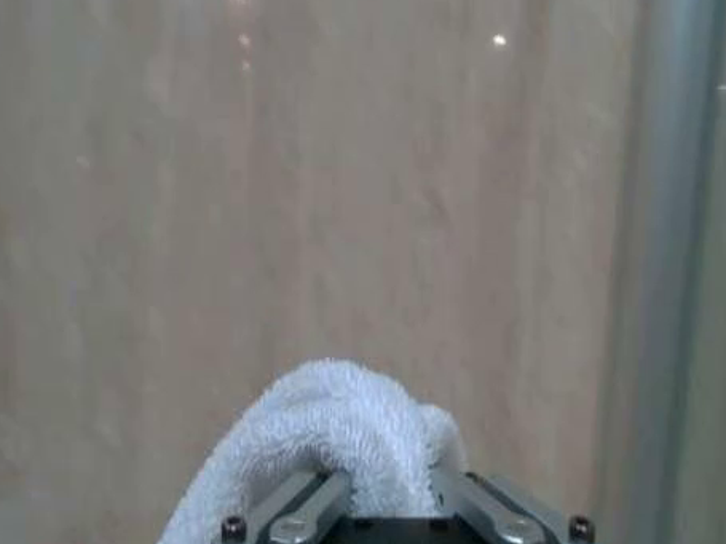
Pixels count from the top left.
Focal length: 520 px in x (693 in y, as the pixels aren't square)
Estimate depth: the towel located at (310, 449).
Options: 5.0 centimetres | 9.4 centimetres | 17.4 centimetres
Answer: 17.4 centimetres
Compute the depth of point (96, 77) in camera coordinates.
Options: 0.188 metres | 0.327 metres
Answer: 0.327 metres
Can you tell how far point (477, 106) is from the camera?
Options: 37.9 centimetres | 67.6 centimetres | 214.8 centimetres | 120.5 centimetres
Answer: 37.9 centimetres
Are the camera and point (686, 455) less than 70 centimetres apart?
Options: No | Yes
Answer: Yes
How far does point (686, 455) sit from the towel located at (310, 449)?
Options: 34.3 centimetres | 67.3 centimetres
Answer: 34.3 centimetres
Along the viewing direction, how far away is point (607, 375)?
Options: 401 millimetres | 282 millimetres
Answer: 401 millimetres
